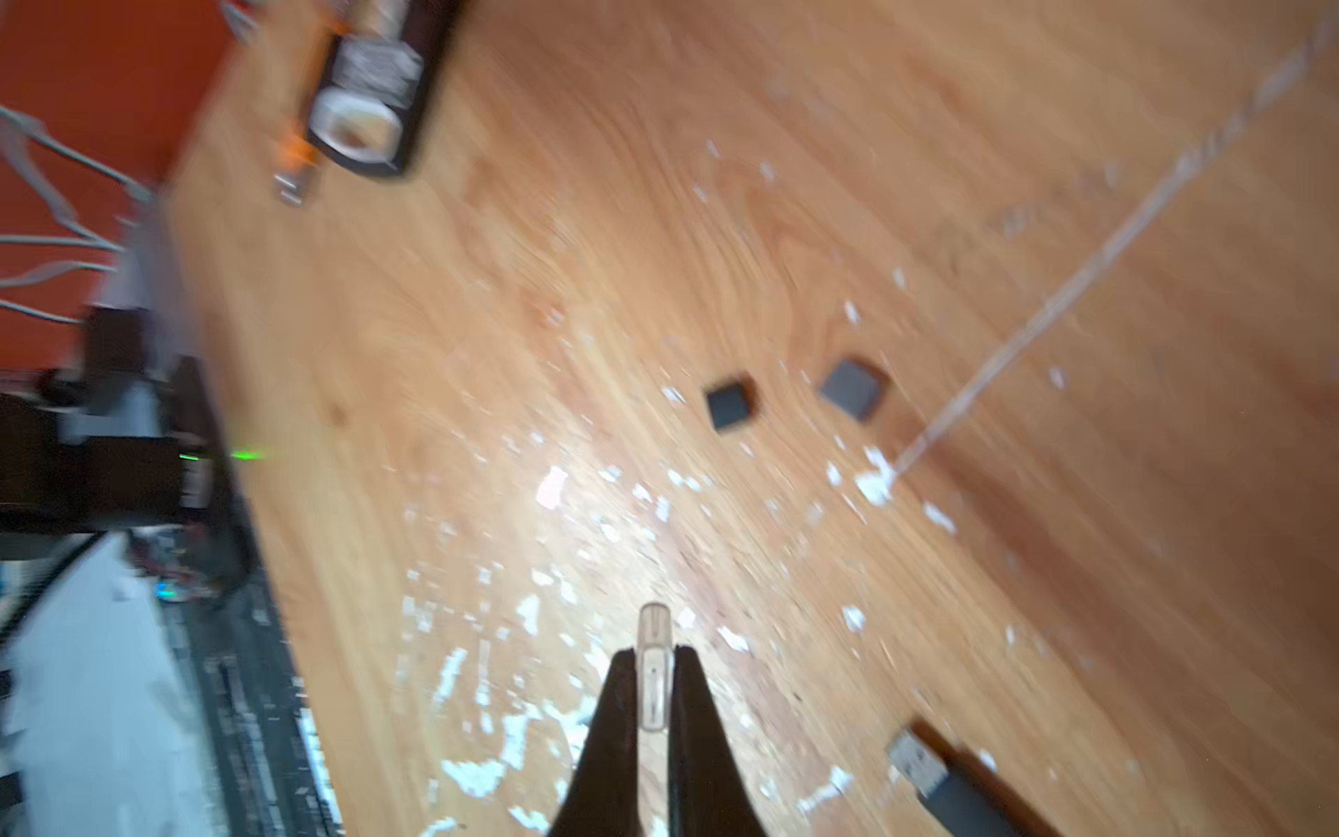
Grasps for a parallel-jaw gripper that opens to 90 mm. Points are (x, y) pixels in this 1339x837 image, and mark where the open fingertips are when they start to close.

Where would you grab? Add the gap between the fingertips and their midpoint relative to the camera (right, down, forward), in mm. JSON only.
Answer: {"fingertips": [[688, 421], [774, 386]], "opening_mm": 38, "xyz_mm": [29, -2, 189]}

